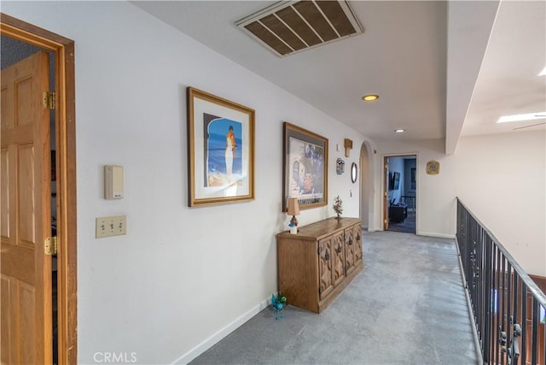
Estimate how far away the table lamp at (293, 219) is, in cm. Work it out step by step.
Edges: (293, 197), (293, 234)
True span: about 39.1 cm
Span in pixels = 234 - 197 = 37 px
Focal length: about 270 px
Distance from the camera = focal length * true span / span in pixels = 270 * 39.1 / 37 = 285.3 cm
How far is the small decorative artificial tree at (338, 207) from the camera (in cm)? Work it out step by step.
Edges: (337, 195), (338, 219)
True span: about 34.1 cm
Span in pixels = sqrt((338 - 337)^2 + (219 - 195)^2) = 24 px
Distance from the camera = focal length * true span / span in pixels = 270 * 34.1 / 24 = 383.6 cm
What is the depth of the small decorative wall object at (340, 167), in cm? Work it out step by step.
Edges: (340, 157), (340, 174)
True span: about 28.8 cm
Span in pixels = 174 - 157 = 17 px
Distance from the camera = focal length * true span / span in pixels = 270 * 28.8 / 17 = 457.4 cm
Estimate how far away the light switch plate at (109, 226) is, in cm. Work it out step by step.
Edges: (95, 228), (127, 224)
True span: about 17.3 cm
Span in pixels = sqrt((127 - 95)^2 + (228 - 224)^2) = 32 px
Distance from the camera = focal length * true span / span in pixels = 270 * 17.3 / 32 = 146.0 cm
